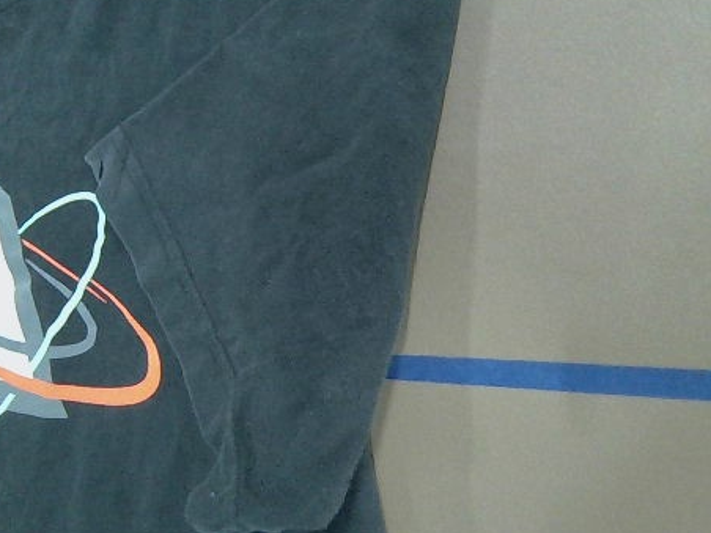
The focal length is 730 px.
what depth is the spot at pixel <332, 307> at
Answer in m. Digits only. 0.267
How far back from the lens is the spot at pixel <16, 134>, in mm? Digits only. 351
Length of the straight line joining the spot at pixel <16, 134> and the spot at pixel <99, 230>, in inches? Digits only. 2.8
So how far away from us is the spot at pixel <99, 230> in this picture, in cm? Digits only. 33.0
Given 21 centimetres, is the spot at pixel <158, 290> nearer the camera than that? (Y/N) N
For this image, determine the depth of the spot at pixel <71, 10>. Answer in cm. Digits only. 34.0
